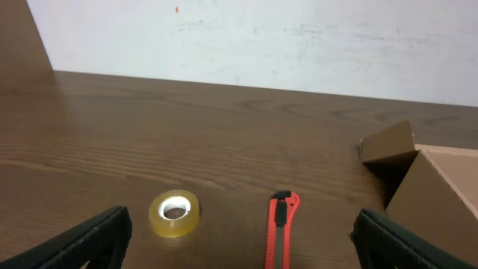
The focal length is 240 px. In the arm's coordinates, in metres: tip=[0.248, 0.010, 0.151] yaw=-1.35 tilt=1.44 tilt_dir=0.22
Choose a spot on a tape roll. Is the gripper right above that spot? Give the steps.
Tape roll: pixel (176, 198)
Going straight down, the gripper lands: below the image
Offset right in the image ≈ -0.069 m
Offset up in the image ≈ 0.139 m
Image right, in the arm's axes = (cos(yaw), sin(yaw)) = (cos(-1.35), sin(-1.35)) = (0.219, -0.976)
Image up, in the arm's axes = (-sin(yaw), cos(yaw)) = (0.976, 0.219)
Move = offset right * image right + offset up * image up = -0.069 * (0.219, -0.976) + 0.139 * (0.976, 0.219) = (0.121, 0.098) m
Goal = tip + move = (0.248, 0.010) + (0.121, 0.098) = (0.369, 0.108) m
Distance to move = sqrt(0.121^2 + 0.098^2) = 0.156 m
Lined up (within 0.02 m)? 0.156 >= 0.02, so no
